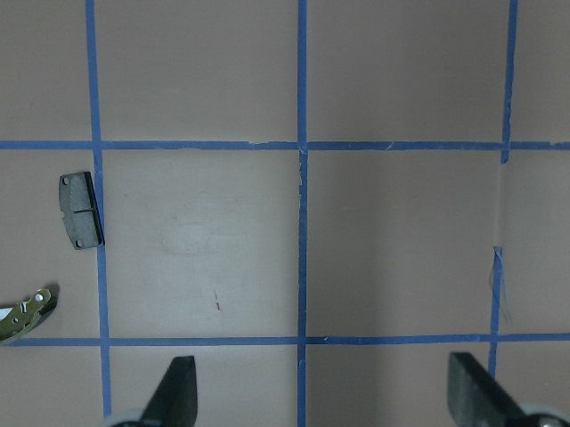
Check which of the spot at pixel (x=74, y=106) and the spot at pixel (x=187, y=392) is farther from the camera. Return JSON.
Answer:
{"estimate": "spot at pixel (x=74, y=106)"}
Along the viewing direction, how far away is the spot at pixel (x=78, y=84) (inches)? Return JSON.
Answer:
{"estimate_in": 19}
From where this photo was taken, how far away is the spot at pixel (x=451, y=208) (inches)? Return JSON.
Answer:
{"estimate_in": 20}
